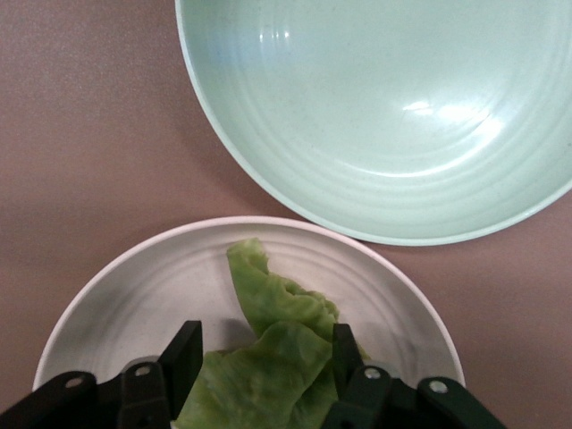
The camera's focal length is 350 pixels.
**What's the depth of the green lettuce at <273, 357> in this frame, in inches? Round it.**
6 inches

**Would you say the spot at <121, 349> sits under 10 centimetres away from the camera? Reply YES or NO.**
NO

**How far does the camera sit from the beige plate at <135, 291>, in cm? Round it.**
16 centimetres

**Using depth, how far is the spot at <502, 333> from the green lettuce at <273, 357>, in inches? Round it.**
5 inches

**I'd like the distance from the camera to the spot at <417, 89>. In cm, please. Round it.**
16 centimetres

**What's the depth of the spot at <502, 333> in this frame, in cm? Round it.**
18 centimetres

